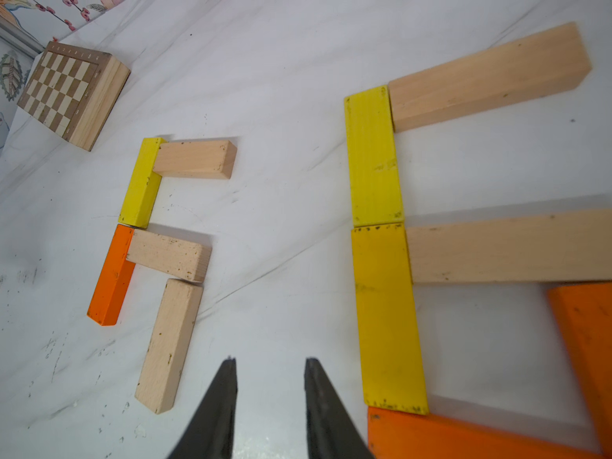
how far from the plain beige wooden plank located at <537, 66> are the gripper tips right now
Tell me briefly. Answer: 7.9 inches.
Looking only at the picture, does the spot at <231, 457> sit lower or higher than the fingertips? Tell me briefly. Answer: In the picture, the spot at <231, 457> appears lower than the fingertips.
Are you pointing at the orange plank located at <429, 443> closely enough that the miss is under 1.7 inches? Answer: No
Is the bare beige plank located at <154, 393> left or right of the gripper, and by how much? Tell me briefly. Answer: 3.4 inches left.
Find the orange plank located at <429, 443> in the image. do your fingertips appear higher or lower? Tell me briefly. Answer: The fingertips are higher in the image.
